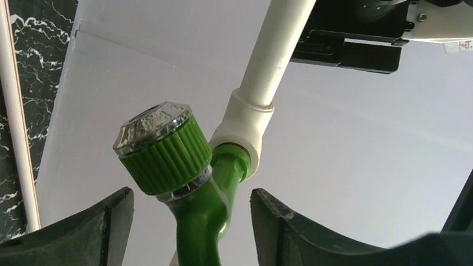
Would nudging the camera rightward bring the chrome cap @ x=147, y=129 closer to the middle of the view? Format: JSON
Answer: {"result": "no"}
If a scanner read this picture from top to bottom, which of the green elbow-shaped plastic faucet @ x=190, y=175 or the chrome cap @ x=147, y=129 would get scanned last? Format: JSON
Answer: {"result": "the green elbow-shaped plastic faucet"}
